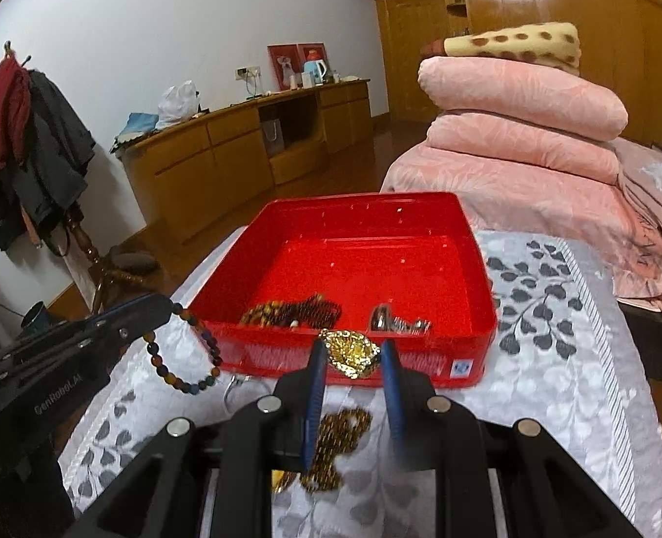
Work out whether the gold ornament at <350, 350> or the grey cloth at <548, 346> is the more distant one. The grey cloth, I'd say.
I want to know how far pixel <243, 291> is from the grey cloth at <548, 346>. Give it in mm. Roughly 321 millimeters.
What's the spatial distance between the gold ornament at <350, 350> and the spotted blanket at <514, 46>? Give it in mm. I get 945 millimeters.
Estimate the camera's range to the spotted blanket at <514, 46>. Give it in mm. The spotted blanket at <514, 46> sits about 555 millimeters away.
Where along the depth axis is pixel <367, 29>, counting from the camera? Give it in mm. The depth is 2804 millimeters.
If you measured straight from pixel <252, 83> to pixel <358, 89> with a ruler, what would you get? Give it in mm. About 938 millimeters.
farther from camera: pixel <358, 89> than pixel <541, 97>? yes
